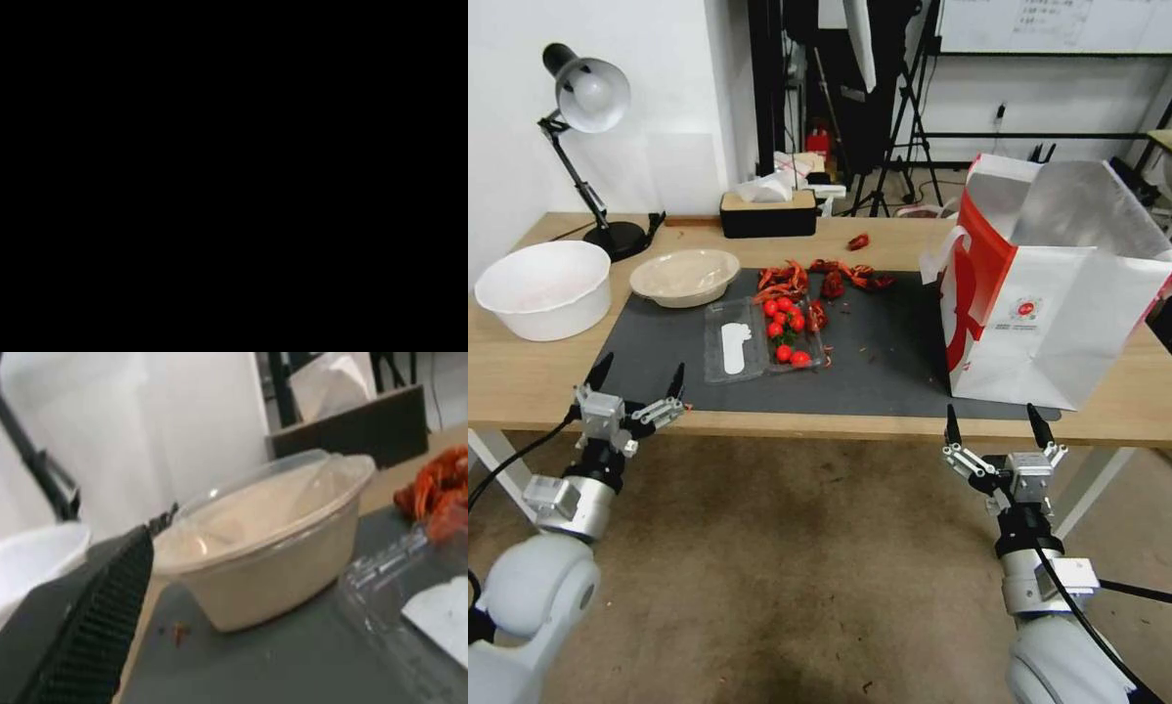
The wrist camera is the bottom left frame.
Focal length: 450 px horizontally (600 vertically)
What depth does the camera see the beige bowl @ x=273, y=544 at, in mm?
319 mm, roughly.
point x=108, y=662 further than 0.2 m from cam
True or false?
False.
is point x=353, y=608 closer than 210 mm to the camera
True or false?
False.
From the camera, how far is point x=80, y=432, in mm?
The depth is 718 mm.
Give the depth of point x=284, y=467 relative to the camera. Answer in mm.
It's roughly 452 mm from the lens.
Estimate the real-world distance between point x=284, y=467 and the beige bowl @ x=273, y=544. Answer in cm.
They're about 14.5 cm apart.
